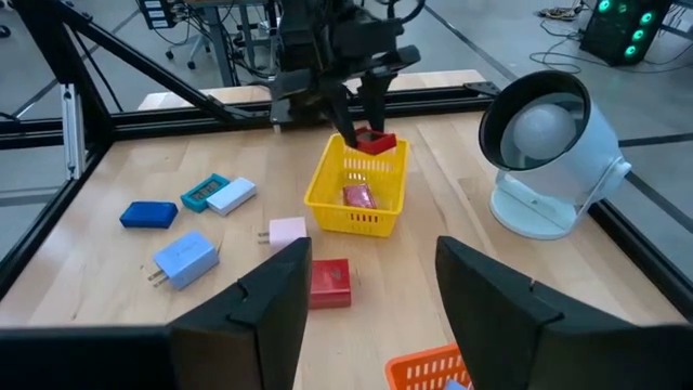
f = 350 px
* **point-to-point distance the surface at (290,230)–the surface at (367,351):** 6 inches
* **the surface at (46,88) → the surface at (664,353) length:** 145 inches
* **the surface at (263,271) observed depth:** 3 inches
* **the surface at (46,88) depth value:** 107 inches
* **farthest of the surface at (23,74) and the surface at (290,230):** The surface at (23,74)
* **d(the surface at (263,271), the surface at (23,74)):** 159 inches
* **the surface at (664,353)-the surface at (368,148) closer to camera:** The surface at (664,353)
